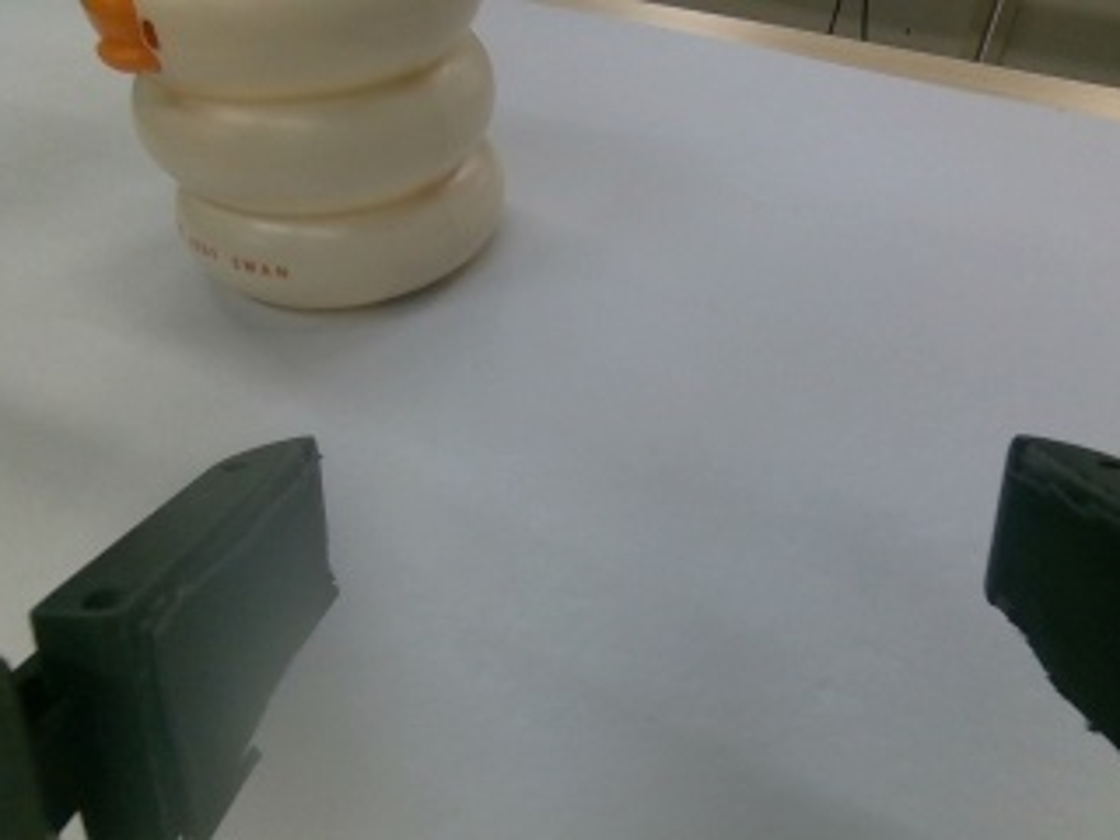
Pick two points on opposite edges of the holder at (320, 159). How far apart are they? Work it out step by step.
Real span ~ 9.3 cm
Edges: (152, 154), (491, 154)
Span in the image = 491 - 152 = 339 px
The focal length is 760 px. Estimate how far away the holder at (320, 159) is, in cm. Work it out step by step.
Distance = focal length * real span / span in the image = 760 * 9.3 / 339 = 20.8 cm
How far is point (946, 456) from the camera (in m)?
0.189
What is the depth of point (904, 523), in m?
0.174
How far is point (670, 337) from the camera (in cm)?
22.3
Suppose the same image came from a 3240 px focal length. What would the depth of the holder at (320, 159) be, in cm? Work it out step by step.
Distance = focal length * real span / span in the image = 3240 * 9.3 / 339 = 88.9 cm
